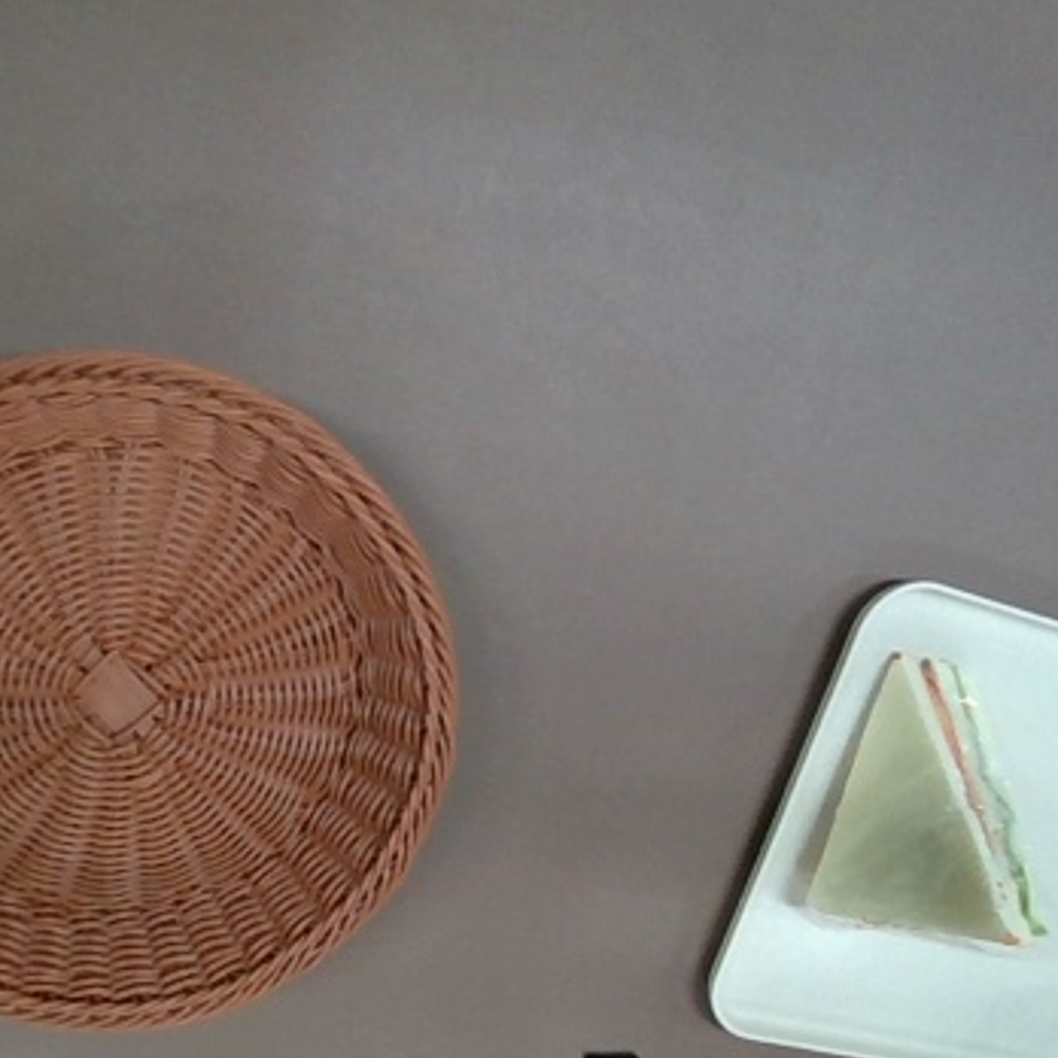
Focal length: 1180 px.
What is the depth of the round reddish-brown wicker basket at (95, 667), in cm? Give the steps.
Physical size ≈ 29.1 cm
Edges: (92, 354), (92, 1026)
Size in pixels = 1026 - 354 = 672 px
Depth = focal length * physical size / size in pixels = 1180 * 29.1 / 672 = 51.1 cm
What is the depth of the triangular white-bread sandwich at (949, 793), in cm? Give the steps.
Physical size ≈ 12.7 cm
Edges: (923, 930), (969, 697)
Size in pixels = sqrt((969 - 923)^2 + (930 - 697)^2) = 237 px
Depth = focal length * physical size / size in pixels = 1180 * 12.7 / 237 = 63.2 cm
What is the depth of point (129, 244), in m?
0.487
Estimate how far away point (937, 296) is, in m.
0.553
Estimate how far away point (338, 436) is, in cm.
52.5
